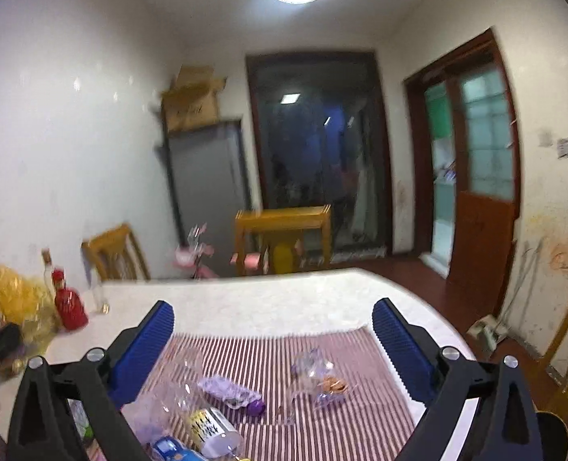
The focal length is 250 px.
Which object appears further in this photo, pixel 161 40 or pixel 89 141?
pixel 161 40

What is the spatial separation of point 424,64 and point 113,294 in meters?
3.059

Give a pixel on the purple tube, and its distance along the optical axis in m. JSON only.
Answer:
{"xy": [233, 395], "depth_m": 0.360}

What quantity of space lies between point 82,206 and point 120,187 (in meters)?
0.368

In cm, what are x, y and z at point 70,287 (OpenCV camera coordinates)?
(-94.9, 25.7, 78.4)

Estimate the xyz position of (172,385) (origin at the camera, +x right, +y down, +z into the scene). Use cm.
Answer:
(-21.7, 30.8, 38.4)

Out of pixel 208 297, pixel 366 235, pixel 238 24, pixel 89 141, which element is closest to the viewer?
pixel 208 297

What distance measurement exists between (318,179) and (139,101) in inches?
80.33

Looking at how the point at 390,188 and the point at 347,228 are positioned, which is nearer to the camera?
the point at 390,188

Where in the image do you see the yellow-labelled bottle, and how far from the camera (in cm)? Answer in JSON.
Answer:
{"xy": [212, 431], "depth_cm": 24.3}

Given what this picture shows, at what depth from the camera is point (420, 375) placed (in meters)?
0.068

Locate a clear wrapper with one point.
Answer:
(322, 380)

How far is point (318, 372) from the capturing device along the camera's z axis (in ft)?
1.373

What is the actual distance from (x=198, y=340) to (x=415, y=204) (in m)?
2.839

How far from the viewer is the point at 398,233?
2806 mm

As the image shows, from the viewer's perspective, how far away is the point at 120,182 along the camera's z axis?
1265 mm

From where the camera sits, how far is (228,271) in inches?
80.99

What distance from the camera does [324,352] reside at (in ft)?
1.557

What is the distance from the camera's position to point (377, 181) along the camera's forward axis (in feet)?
9.186

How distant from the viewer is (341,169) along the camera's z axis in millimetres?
2794
